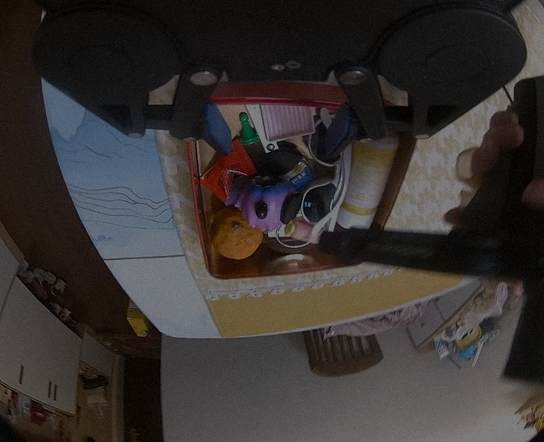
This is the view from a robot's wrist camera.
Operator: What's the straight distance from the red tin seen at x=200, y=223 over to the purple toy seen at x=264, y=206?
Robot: The distance of the red tin seen at x=200, y=223 from the purple toy seen at x=264, y=206 is about 2.2 inches.
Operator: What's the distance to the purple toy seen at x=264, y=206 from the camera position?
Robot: The purple toy seen at x=264, y=206 lies at roughly 7.7 inches from the camera.
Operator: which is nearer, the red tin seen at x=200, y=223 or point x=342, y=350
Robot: Weighing the red tin seen at x=200, y=223 against point x=342, y=350 for camera distance, the nearer is the red tin seen at x=200, y=223.
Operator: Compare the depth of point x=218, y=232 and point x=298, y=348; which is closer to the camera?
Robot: Comparing point x=218, y=232 with point x=298, y=348, the nearer to the camera is point x=218, y=232.
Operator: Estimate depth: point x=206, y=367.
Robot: The z-distance from the camera to point x=206, y=367 is 39.5 inches.
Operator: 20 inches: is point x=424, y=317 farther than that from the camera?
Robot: Yes.
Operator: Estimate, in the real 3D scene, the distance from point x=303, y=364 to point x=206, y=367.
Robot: The straight-line distance between point x=303, y=364 and point x=206, y=367 is 18.2 inches.
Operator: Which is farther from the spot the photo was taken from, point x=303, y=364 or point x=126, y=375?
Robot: Comparing how far point x=303, y=364 and point x=126, y=375 are from the camera, the farther is point x=126, y=375.
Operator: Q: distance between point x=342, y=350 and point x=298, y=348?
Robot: The vector from point x=342, y=350 to point x=298, y=348 has a length of 8.3 inches.
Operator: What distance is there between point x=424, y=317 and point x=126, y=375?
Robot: Going straight from point x=424, y=317 to point x=126, y=375 covers 117.3 inches.
